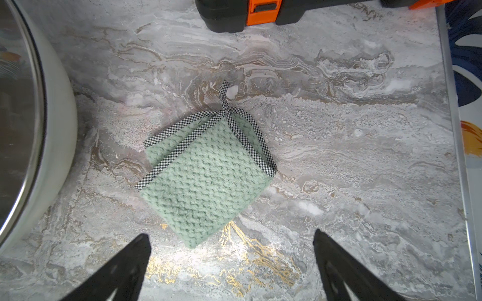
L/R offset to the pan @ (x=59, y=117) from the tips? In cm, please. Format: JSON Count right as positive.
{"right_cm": -17.1}

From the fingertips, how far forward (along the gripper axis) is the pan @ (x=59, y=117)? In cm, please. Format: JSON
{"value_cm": 9.4}

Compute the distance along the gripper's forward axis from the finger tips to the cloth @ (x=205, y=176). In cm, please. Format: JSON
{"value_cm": 10.8}

